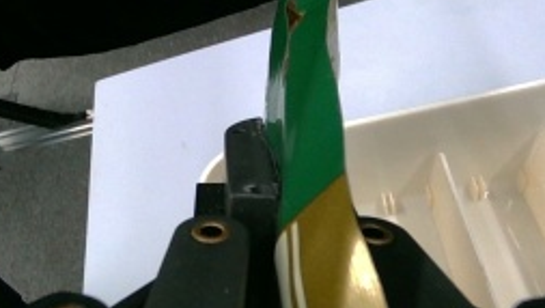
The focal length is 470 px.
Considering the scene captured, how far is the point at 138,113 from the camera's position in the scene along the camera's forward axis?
389mm

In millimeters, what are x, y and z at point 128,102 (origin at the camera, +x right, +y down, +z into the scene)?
(-127, -45, 397)

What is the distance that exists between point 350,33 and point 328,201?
13.17 inches

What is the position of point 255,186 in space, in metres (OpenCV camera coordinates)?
(-0.003, 0.006, 0.085)

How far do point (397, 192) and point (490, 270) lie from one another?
62mm

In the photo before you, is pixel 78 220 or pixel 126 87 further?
pixel 78 220

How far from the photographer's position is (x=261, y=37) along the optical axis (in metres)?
0.397

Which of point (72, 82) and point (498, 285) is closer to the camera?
point (498, 285)

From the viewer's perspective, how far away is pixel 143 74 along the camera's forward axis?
0.409 m

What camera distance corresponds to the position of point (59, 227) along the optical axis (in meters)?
1.158

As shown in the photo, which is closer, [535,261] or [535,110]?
[535,110]

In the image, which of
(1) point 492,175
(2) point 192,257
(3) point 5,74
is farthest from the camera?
(3) point 5,74

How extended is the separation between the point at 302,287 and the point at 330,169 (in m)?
0.017

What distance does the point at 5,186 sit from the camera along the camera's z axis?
4.150ft

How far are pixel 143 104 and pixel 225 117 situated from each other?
0.079 m

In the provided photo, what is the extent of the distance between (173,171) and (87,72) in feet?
3.920

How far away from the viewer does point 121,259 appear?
1.073ft

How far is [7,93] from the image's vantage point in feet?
4.714

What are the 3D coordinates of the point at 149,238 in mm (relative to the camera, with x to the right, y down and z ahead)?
(-88, 60, 330)

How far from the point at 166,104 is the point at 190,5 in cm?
82.3

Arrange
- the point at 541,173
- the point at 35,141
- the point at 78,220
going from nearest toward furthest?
the point at 541,173 < the point at 78,220 < the point at 35,141

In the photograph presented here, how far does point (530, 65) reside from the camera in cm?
33.1

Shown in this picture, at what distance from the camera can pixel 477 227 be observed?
0.941 feet
